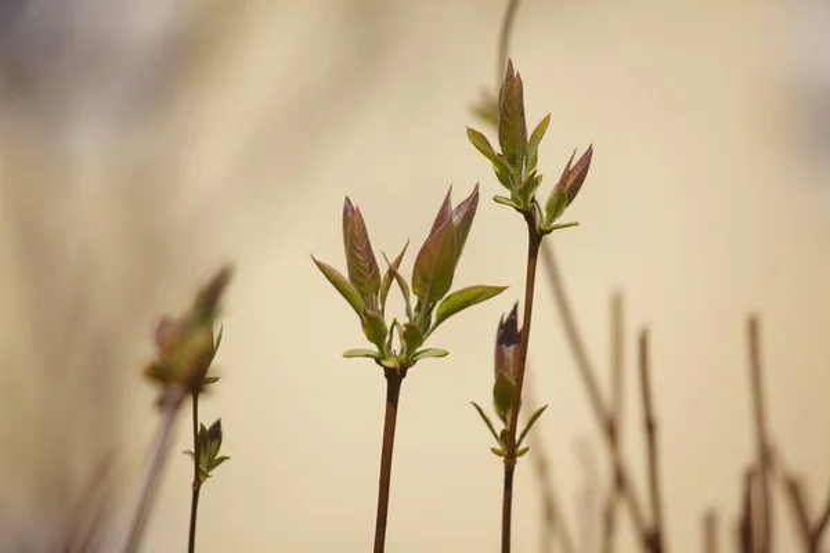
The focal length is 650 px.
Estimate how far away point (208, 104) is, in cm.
19.3
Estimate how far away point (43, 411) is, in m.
0.20
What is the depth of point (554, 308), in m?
0.18
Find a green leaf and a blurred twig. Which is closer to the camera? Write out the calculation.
Green leaf: at (361, 259), depth ≈ 11.1 cm
Blurred twig: at (594, 390), depth ≈ 18.4 cm
Compare the depths: 11.1 < 18.4
Closer: green leaf
